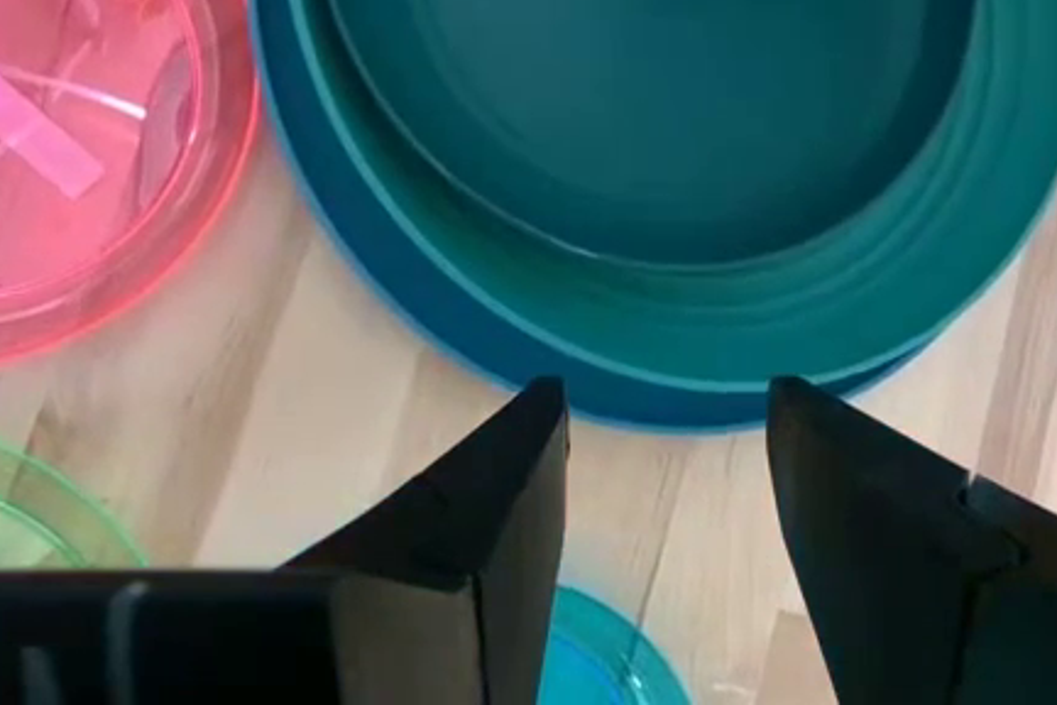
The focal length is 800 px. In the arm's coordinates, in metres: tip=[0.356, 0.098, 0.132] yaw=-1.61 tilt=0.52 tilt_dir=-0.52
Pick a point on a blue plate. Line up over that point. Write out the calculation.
Blue plate: pixel (480, 339)
Where the gripper would land: (521, 371)
Offset right in the picture ≈ -0.015 m
Offset up in the picture ≈ 0.010 m
Picture right, in the arm's axes = (cos(yaw), sin(yaw)) = (cos(-1.61), sin(-1.61)) = (-0.039, -0.999)
Picture up, in the arm's axes = (-sin(yaw), cos(yaw)) = (0.999, -0.039)
Move = offset right × picture right + offset up × picture up = -0.015 × (-0.039, -0.999) + 0.010 × (0.999, -0.039) = (0.011, 0.015) m
Goal = tip + move = (0.356, 0.098) + (0.011, 0.015) = (0.367, 0.113) m
Length of the move = √(0.011² + 0.015²) = 0.019 m
Lined up already (within 0.02 m)? 0.019 < 0.02, so yes
